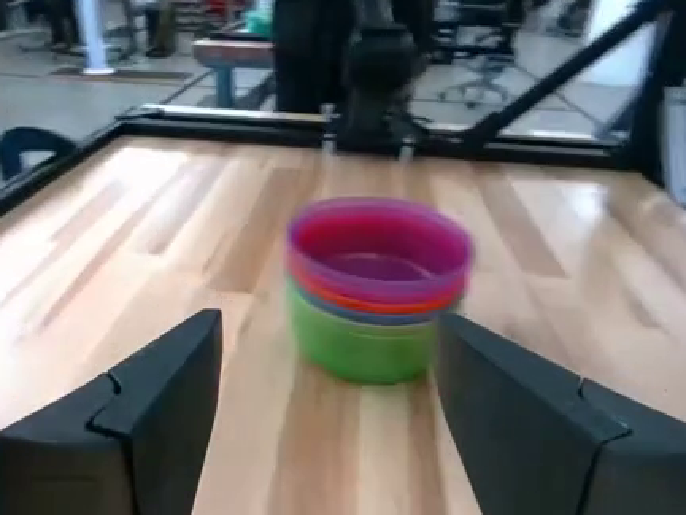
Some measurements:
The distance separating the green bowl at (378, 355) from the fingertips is 20.8cm.
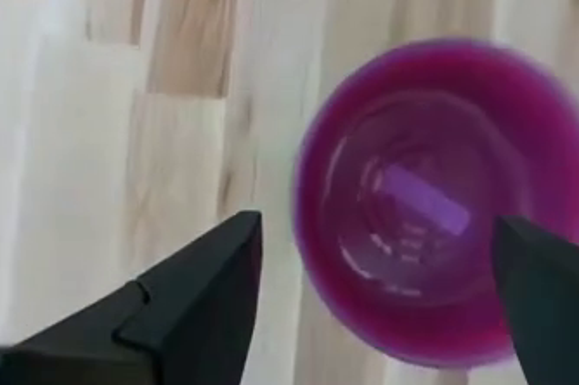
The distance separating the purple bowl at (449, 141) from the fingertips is 13.8cm.
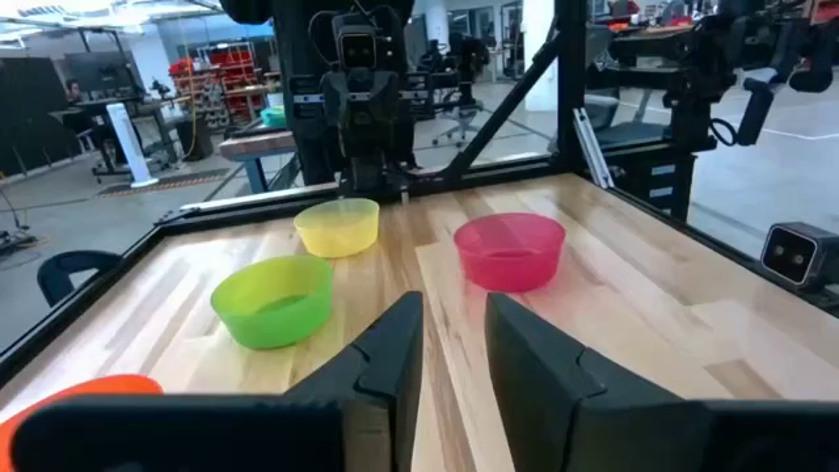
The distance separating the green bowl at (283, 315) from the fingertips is 30.6cm.
